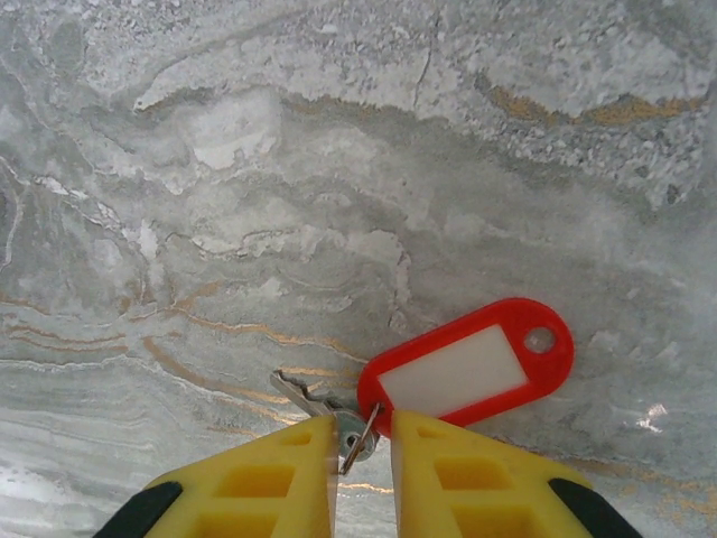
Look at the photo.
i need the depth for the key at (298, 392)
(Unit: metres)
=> 0.108m
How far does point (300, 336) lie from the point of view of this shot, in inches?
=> 4.2in
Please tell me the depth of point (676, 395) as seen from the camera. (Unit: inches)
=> 3.4in
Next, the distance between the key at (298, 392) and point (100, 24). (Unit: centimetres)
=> 10.2cm
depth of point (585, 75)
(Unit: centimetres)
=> 8.1cm
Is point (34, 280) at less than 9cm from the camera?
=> Nope
